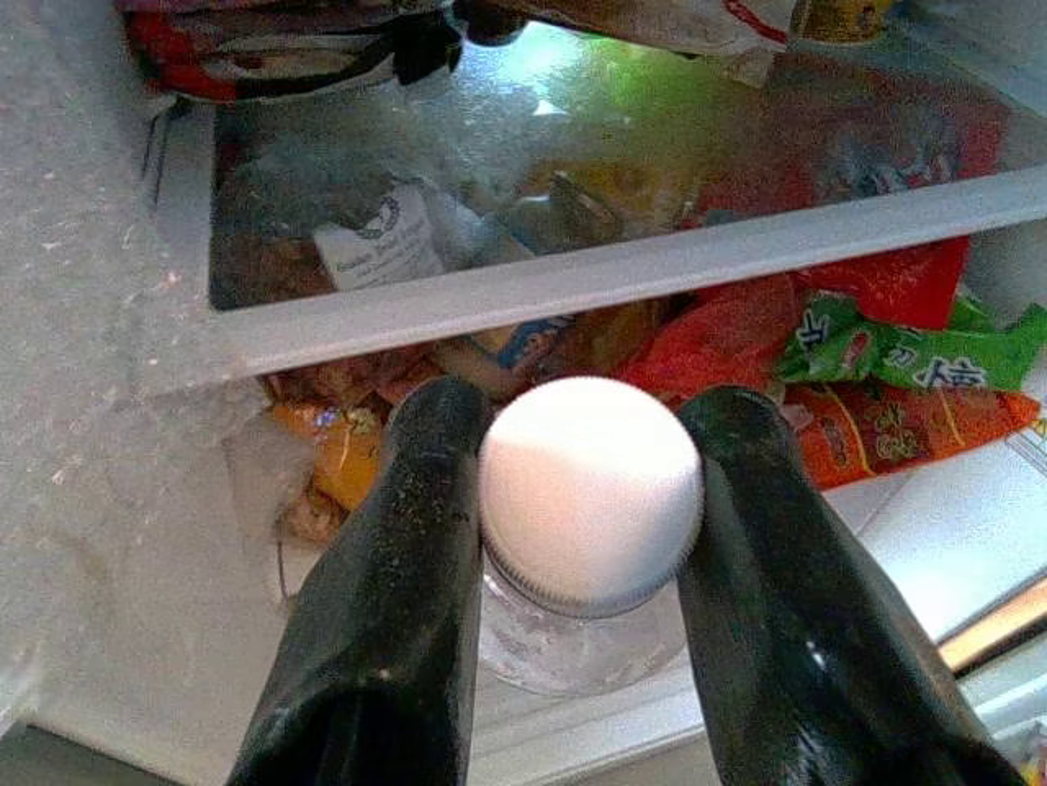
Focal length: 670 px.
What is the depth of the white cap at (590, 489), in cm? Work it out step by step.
Actual size: about 3.0 cm
Edge pixels: (590, 377), (590, 616)
Size in the image = 616 - 377 = 239 px
Depth = focal length * actual size / size in the image = 670 * 3.0 / 239 = 8.4 cm
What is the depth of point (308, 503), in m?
0.441
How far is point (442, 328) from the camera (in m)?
0.330
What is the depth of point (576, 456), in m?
0.083
